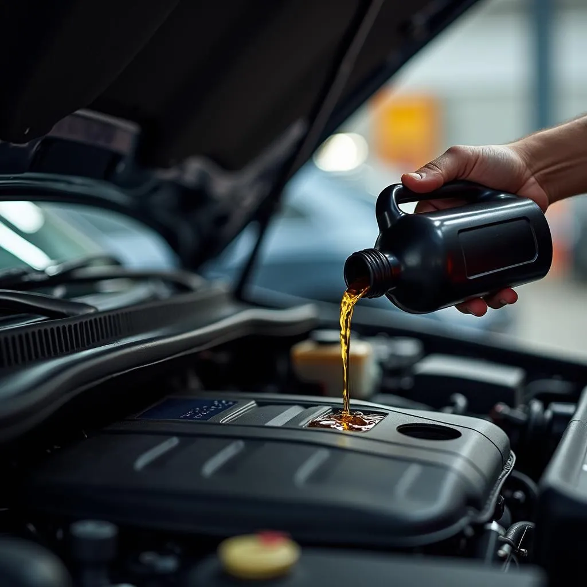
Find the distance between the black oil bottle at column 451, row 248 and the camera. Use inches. around 54.3 in
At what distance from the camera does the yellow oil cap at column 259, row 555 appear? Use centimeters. around 106.3 cm
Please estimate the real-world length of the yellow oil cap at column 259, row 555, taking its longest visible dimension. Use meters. around 0.072 m
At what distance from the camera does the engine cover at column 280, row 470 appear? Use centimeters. around 122.0 cm
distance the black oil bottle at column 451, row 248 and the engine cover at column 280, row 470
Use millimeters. around 343 mm
